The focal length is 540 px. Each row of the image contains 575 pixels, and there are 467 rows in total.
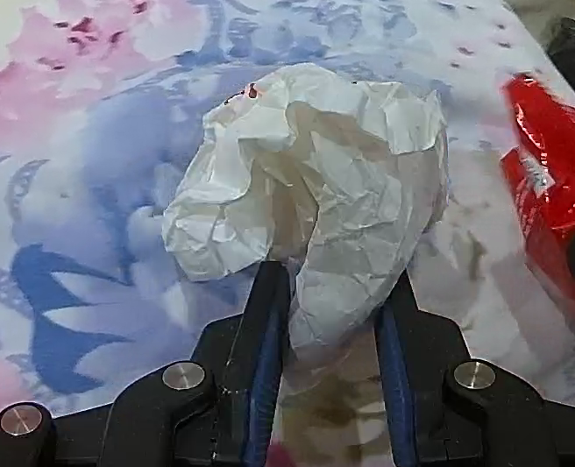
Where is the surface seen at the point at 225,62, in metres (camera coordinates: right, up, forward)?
(-0.024, 0.065, 0.201)

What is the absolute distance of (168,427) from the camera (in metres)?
0.074

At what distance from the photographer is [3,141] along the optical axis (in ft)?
0.533

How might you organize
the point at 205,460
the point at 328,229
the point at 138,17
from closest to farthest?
the point at 205,460 → the point at 328,229 → the point at 138,17

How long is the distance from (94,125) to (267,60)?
0.245ft

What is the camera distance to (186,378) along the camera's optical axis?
83mm

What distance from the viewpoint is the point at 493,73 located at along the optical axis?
0.225m

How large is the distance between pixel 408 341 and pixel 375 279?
0.045 feet

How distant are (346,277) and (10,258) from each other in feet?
0.334

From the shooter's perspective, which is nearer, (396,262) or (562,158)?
(396,262)

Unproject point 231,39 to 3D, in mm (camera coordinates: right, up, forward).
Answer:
(-23, 77, 208)

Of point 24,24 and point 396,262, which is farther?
point 24,24

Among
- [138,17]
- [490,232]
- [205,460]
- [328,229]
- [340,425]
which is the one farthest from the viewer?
[138,17]

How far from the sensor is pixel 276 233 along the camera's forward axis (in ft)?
0.319

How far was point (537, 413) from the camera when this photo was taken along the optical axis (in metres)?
0.070

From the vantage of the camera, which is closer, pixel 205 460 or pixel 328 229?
pixel 205 460

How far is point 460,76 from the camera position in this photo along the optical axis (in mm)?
219

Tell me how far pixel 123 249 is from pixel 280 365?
0.244 feet

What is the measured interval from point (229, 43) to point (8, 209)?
0.109 metres

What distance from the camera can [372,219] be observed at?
0.312 feet

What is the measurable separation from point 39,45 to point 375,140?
6.20 inches

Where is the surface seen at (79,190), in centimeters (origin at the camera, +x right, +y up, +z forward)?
(-6.5, 1.1, 15.9)

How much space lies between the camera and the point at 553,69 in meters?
0.239
